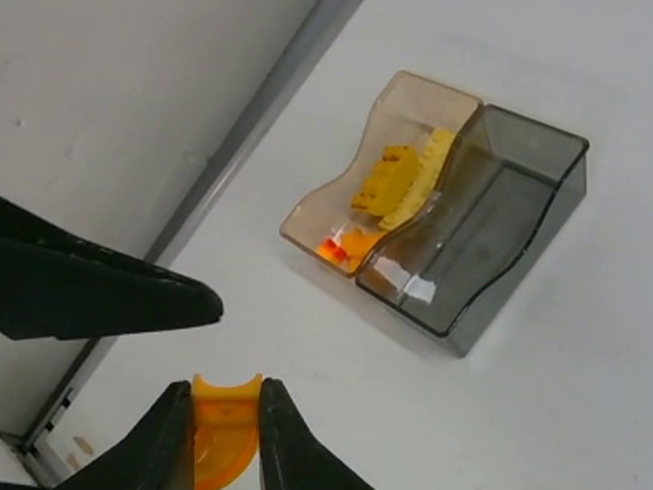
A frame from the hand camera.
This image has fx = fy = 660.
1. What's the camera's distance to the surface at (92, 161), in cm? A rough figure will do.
62
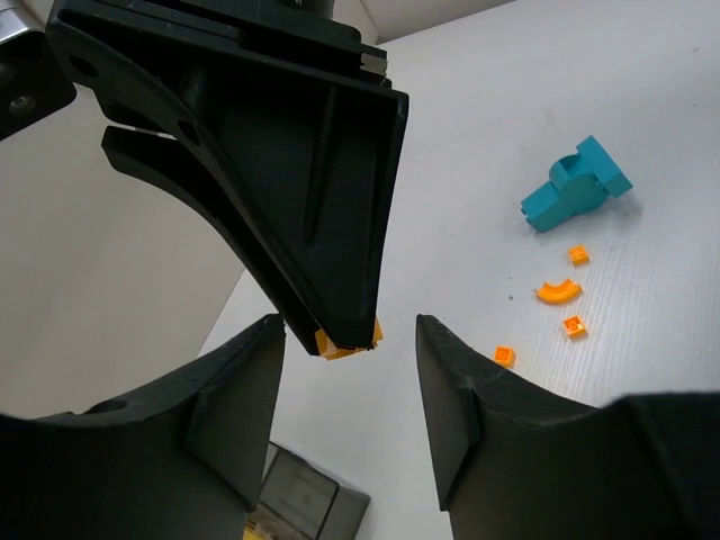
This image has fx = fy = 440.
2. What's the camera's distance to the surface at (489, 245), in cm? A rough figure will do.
52
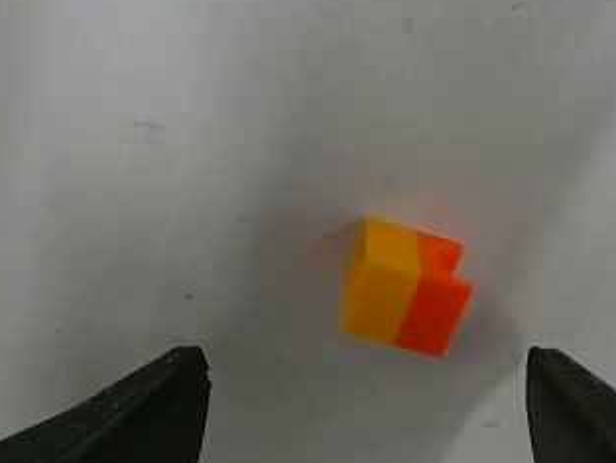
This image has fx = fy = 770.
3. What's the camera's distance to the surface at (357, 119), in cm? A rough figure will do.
13
